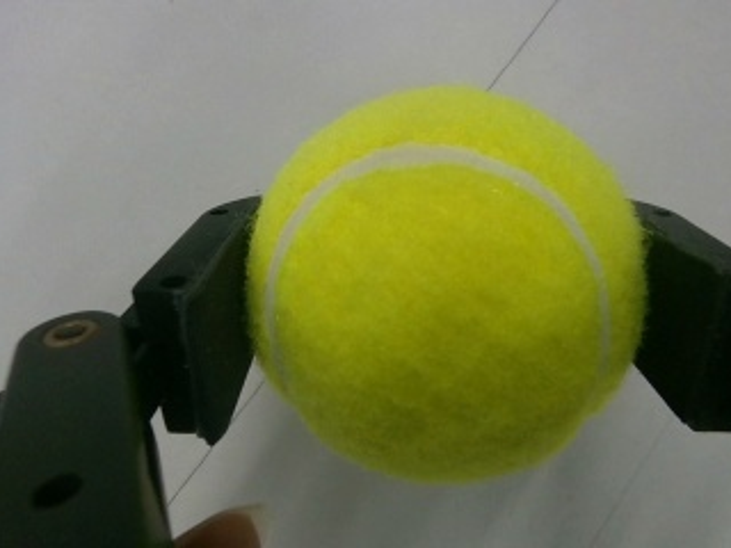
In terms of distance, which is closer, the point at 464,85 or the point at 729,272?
the point at 729,272

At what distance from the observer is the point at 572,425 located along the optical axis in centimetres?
8.0

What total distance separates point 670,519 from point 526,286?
93mm

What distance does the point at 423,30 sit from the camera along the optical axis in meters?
0.144

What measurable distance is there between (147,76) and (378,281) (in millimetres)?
110

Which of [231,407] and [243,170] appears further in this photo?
[243,170]

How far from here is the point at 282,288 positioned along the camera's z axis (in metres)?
0.082

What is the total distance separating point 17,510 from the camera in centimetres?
5.0

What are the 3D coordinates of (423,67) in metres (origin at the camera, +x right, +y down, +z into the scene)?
(0.017, -0.060, 0.142)

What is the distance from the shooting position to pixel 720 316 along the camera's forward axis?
0.073 m

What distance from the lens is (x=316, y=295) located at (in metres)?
0.078

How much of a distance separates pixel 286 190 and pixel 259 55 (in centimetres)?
7.8

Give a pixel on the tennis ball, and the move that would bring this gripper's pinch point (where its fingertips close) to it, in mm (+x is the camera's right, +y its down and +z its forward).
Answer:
(446, 279), offset (-1, 5, -36)

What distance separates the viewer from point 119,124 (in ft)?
0.463

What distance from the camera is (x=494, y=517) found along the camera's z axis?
0.120 meters

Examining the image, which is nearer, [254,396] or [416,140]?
[416,140]

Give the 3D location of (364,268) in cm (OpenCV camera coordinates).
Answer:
(0.0, -0.1, 7.4)

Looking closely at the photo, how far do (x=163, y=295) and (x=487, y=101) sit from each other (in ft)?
0.196
